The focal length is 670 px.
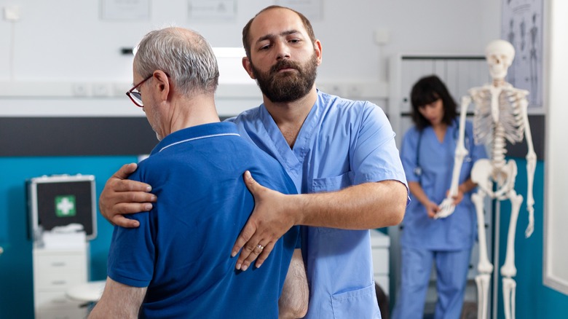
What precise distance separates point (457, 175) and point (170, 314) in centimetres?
277

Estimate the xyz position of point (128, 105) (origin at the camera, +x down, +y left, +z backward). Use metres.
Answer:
(-0.36, 1.02, -4.42)

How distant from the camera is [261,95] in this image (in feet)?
14.7

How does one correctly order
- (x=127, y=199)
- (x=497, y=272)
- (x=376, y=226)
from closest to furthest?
(x=127, y=199) < (x=376, y=226) < (x=497, y=272)

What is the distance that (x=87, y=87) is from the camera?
4.35 m

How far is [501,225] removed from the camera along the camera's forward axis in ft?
13.9

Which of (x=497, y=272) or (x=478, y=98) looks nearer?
(x=478, y=98)

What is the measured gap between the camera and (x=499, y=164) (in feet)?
11.7

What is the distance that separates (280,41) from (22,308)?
3.67 meters

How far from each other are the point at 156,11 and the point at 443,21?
1.98 meters

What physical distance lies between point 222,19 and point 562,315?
2737 millimetres

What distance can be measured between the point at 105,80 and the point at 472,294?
2787 mm

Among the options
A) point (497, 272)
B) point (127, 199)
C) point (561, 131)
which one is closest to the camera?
point (127, 199)

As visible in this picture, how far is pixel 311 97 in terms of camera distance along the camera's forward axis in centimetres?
158

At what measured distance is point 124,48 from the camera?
4.42 meters

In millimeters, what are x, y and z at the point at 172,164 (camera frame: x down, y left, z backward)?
(9, 190, -1148)

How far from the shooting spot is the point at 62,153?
440cm

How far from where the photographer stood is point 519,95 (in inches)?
135

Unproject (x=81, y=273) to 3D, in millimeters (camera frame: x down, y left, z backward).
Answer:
(678, 1201, -3998)

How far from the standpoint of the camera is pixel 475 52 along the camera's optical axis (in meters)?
4.68

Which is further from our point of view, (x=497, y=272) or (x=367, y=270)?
(x=497, y=272)

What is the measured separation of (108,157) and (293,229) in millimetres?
3293
